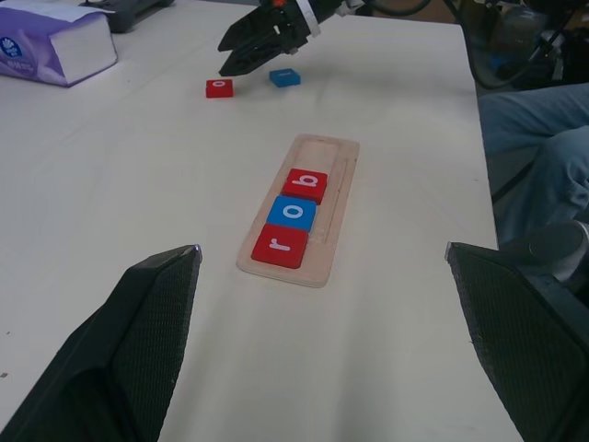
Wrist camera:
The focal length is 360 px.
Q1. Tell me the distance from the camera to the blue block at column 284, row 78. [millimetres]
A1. 382

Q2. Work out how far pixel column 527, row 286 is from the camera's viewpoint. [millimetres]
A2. 69

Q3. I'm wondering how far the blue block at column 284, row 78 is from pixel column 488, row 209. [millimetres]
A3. 242

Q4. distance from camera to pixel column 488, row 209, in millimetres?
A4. 255

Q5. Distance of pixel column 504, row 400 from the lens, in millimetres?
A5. 76

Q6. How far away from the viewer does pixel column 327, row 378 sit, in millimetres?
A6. 163

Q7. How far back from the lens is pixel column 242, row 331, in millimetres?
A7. 179

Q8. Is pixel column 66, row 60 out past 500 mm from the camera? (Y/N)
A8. N

